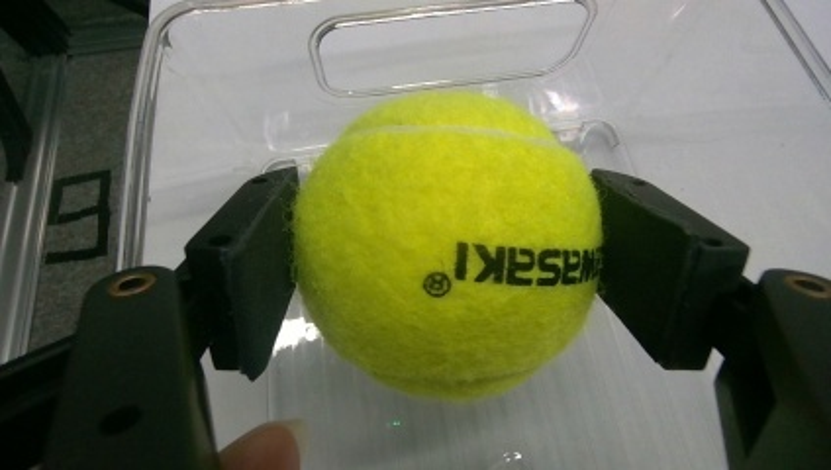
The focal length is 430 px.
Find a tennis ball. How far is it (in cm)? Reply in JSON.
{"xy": [447, 239], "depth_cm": 7.7}
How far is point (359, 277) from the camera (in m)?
0.08
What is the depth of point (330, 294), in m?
0.09
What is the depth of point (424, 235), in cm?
7.8
